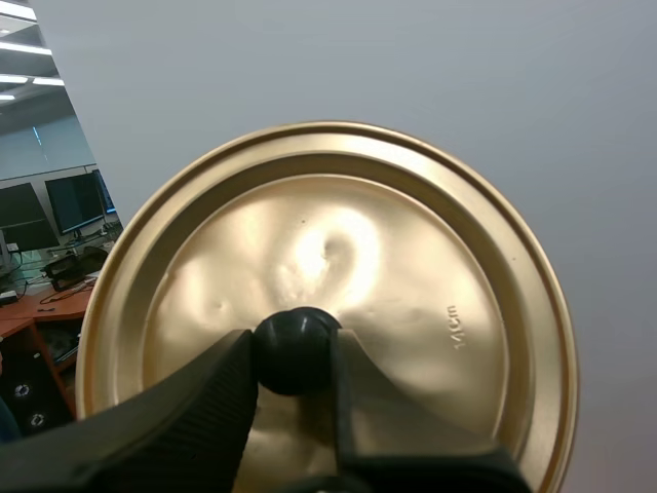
Question: the spot at column 633, row 37 further than 0.8 m from cam
Yes or no?
Answer: No

Question: If you measured straight from the lid near column 412, row 267 to the spot at column 496, row 228 with a ruler, what would you get (metres)?
Answer: 0.031

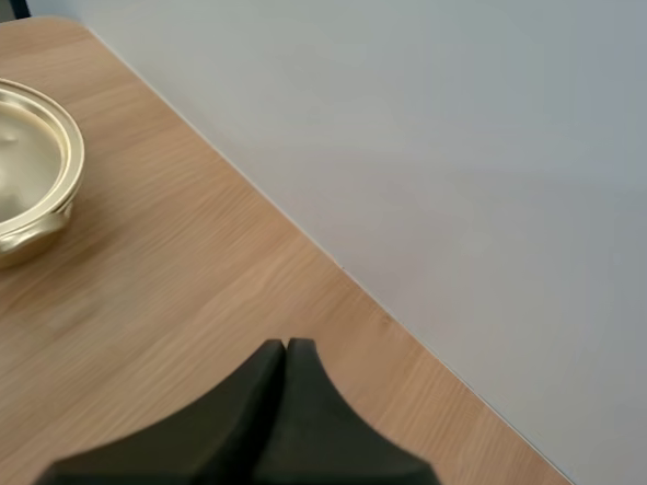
Question: the pot near column 22, row 183 further than 0.2 m from cam
Yes or no?
Answer: Yes

Question: If you measured straight from the spot at column 235, row 43 to the pot near column 22, row 183 with a ruler, what would you get (metres)?
Answer: 0.207

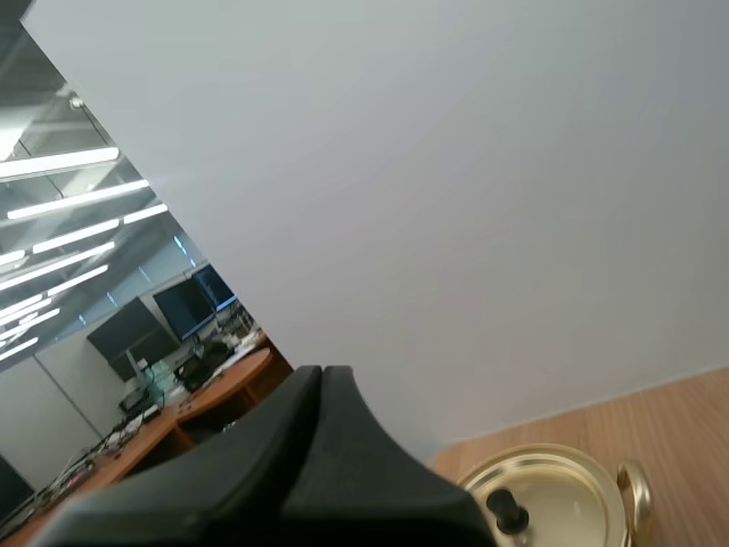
Question: the spot at column 231, row 127 further than 0.2 m from cam
Yes or no?
Answer: Yes

Question: If you measured straight from the spot at column 107, row 123 to the black knob near column 505, row 509 with a ruler, what would you get (metres)?
Answer: 0.633

